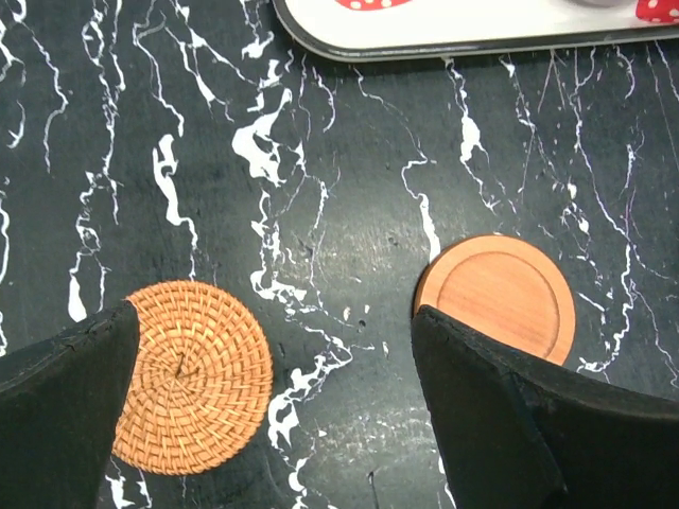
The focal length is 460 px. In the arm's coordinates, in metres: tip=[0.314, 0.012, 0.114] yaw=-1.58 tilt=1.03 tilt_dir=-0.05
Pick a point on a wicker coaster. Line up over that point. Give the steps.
Wicker coaster: pixel (201, 386)
Where the gripper would land: (264, 320)
Gap right in the image ~ -0.033 m
Gap up in the image ~ -0.033 m
Image right, in the arm's axes = (cos(yaw), sin(yaw)) = (cos(-1.58), sin(-1.58)) = (-0.009, -1.000)
Image up, in the arm's axes = (-sin(yaw), cos(yaw)) = (1.000, -0.009)
Move = gap right * image right + gap up * image up = -0.033 * (-0.009, -1.000) + (-0.033) * (1.000, -0.009) = (-0.033, 0.033) m
Goal = tip + move = (0.314, 0.012) + (-0.033, 0.033) = (0.281, 0.045) m
Distance to move = sqrt((-0.033)**2 + 0.033**2) = 0.047 m
Lined up to begin with (within 0.02 m)? 0.047 >= 0.02, so no
